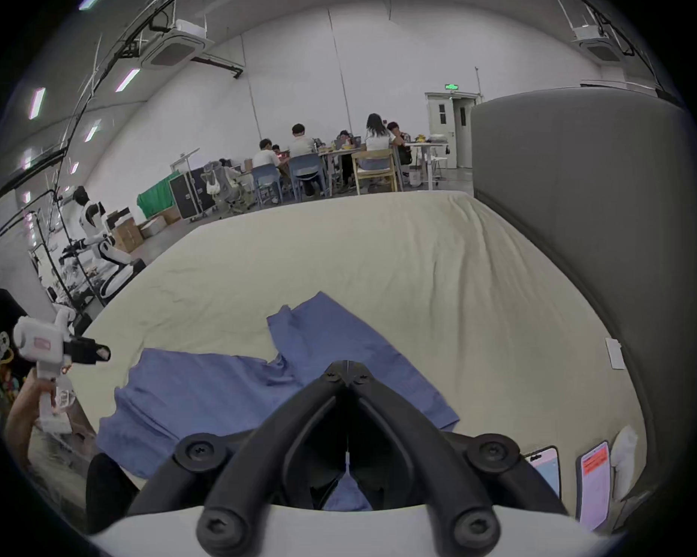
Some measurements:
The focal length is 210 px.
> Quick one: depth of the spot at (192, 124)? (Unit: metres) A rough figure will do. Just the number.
4.47
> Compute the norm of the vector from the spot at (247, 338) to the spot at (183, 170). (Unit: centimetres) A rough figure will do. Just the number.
858
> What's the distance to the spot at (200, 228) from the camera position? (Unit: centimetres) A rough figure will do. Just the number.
135
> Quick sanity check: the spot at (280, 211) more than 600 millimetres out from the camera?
Yes
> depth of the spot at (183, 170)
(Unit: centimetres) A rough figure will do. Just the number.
546
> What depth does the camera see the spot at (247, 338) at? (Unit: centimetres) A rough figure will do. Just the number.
40
